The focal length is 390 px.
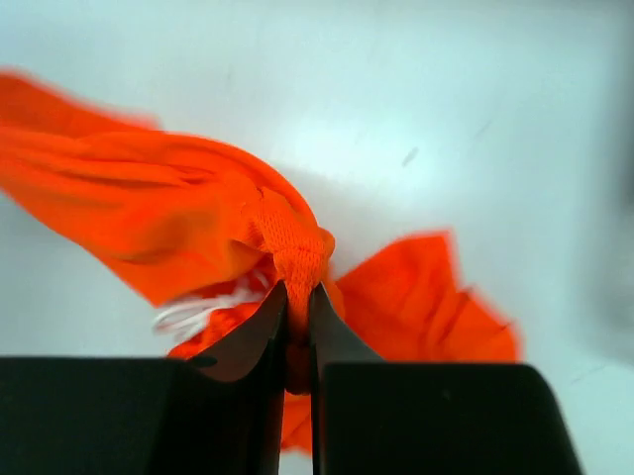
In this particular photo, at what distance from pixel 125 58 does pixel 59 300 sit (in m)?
0.287

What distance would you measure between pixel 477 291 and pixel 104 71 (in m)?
0.476

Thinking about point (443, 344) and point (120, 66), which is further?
point (120, 66)

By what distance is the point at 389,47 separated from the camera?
40.1 centimetres

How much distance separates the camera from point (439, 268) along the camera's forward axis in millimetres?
394

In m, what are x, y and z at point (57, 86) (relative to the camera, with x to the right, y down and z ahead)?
(-0.302, -0.183, 0.446)

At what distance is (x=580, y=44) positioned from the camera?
379 mm

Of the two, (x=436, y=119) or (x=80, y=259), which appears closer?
(x=436, y=119)

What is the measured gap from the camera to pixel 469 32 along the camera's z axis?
1.285 ft

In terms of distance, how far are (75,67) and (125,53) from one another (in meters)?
0.063

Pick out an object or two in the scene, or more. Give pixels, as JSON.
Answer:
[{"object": "shorts", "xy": [149, 208]}]

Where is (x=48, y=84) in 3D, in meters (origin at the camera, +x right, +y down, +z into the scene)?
(-0.315, -0.186, 0.448)

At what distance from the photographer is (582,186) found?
0.379 metres

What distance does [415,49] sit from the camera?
39.8cm

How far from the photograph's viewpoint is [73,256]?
1.453 ft

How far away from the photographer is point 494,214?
38.8 centimetres

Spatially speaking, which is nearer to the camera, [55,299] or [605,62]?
[605,62]

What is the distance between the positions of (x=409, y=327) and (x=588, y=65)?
314 mm
